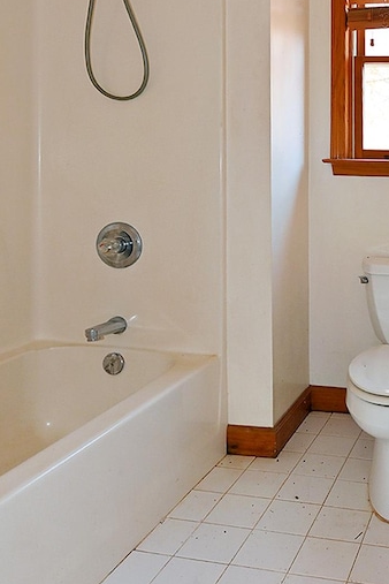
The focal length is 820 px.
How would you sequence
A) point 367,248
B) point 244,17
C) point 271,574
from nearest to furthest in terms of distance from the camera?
point 271,574 < point 244,17 < point 367,248

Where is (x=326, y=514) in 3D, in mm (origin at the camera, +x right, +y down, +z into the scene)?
(425, 709, 2667)

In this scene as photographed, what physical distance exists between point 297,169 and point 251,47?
65 cm

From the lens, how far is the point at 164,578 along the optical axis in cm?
229

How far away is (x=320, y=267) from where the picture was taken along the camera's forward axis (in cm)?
364

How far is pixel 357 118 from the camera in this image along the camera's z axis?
3558 mm

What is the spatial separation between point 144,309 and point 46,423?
21.3 inches

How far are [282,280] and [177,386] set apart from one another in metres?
0.70

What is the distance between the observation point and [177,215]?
3062 millimetres

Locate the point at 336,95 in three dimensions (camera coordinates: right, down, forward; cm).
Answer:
(63, -87, 351)

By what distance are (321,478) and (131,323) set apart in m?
0.91

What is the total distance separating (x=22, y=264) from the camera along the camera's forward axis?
3.15m

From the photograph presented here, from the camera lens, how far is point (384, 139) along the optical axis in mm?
3519

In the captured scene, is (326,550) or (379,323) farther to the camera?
(379,323)

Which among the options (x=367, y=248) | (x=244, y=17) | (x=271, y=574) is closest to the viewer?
(x=271, y=574)

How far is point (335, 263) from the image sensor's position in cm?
361

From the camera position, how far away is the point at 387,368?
267 centimetres

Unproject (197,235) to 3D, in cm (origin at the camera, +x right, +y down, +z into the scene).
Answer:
(1, -21, 305)

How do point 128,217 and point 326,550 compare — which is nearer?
point 326,550

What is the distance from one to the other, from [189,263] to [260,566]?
1.15 meters

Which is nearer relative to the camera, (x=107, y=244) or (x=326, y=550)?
(x=326, y=550)

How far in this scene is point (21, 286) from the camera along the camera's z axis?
10.3 feet

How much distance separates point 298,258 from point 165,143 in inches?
32.1
